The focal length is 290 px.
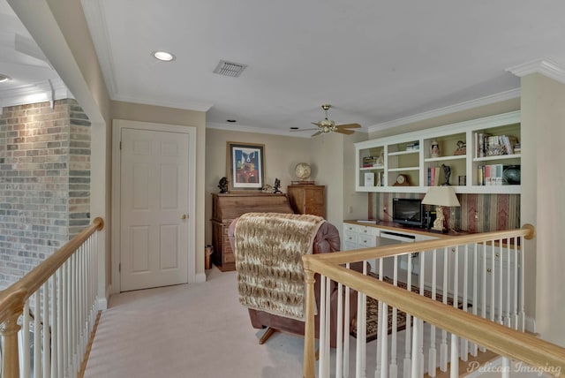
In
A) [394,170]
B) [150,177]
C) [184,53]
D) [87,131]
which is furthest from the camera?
[394,170]

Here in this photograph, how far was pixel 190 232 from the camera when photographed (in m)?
3.86

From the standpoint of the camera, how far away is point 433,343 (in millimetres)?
1802

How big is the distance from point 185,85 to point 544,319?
411 centimetres

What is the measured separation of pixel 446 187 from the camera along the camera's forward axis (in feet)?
11.9

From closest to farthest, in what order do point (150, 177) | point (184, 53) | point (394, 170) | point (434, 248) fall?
1. point (434, 248)
2. point (184, 53)
3. point (150, 177)
4. point (394, 170)

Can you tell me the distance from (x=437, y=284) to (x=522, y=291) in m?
1.30

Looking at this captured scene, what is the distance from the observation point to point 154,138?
12.0 feet

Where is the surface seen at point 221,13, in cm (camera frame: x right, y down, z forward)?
(-39, -112, 187)

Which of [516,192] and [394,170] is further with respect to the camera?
[394,170]

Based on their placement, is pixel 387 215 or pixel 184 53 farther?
pixel 387 215

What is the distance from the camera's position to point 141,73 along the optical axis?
2814 mm

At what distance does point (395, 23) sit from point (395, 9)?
0.17 m

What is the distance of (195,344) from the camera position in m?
2.38

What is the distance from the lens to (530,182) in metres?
2.61

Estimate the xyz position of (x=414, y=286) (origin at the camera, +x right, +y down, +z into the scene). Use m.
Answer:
(1.77, 1.31, 3.90)

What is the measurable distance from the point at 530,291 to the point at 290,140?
4.13m

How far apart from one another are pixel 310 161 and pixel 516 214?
11.2ft

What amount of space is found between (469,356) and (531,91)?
2325 millimetres

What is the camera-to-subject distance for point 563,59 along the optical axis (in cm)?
248

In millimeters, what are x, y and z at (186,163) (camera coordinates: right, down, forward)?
(-1261, -331, 3834)

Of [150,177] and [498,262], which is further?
[150,177]

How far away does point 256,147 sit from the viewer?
17.5 feet
